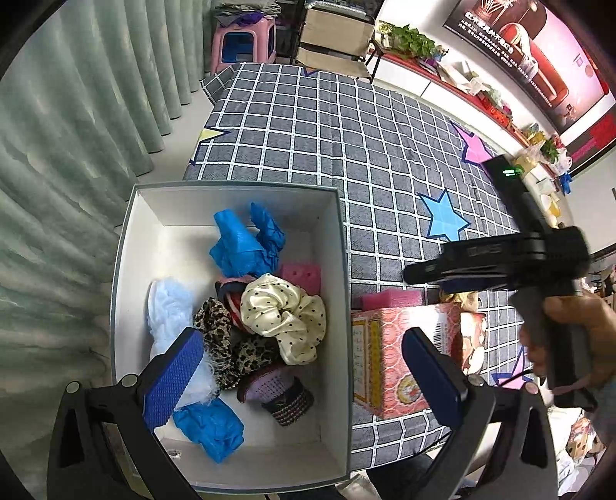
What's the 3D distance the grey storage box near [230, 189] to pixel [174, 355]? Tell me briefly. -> approx 16.5 centimeters
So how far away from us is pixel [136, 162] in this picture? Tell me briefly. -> I'd say 73.3 centimeters.
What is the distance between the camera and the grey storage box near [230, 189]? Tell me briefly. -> 20.7 centimeters.
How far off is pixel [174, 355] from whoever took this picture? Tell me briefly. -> I'd estimate 8.3 centimeters.
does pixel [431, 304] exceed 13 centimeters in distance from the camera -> yes
